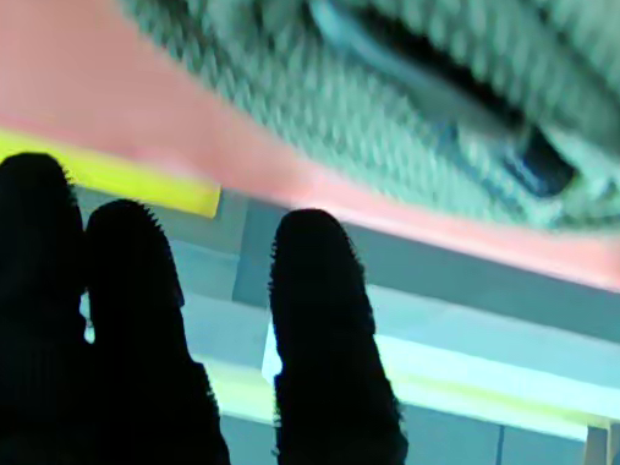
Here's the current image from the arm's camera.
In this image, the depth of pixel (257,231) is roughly 447 millimeters.
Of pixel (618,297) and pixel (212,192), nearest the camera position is pixel (212,192).
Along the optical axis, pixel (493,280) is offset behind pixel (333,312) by 383 millimeters.
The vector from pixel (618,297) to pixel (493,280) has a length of 100 millimeters.
